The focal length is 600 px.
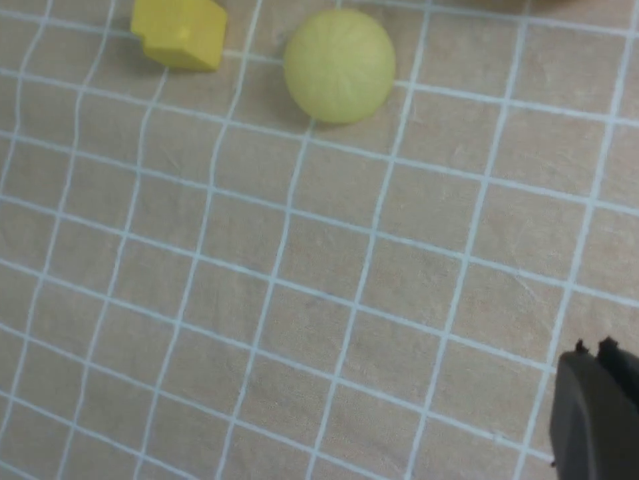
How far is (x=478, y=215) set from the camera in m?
0.301

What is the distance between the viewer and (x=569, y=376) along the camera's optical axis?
9.7 centimetres

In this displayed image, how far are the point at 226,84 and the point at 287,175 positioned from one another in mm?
69

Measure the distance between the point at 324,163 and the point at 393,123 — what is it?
4.3 cm

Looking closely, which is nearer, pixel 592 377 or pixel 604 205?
pixel 592 377

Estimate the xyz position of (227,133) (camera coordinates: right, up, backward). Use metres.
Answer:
(-0.053, 0.062, -0.355)

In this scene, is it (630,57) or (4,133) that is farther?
(4,133)

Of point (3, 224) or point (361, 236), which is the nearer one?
point (361, 236)

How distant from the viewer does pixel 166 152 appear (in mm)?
372

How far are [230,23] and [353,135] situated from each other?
0.109m

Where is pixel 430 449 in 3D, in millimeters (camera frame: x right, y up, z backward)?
(56, -106, -303)

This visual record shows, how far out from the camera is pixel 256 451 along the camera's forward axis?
1.120 feet

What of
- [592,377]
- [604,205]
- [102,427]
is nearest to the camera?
[592,377]

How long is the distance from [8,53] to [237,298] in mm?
250

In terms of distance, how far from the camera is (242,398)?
34.6 cm

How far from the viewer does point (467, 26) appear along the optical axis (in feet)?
1.031

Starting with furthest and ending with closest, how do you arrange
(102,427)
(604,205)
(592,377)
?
(102,427) > (604,205) > (592,377)

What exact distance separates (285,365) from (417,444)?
83 millimetres

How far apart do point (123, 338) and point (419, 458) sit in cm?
19.4

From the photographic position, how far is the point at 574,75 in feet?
0.960

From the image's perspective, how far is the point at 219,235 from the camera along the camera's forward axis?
35.2 centimetres

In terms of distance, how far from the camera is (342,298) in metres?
0.320

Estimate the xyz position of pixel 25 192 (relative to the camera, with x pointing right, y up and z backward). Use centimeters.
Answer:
(-19.6, 3.2, -42.0)
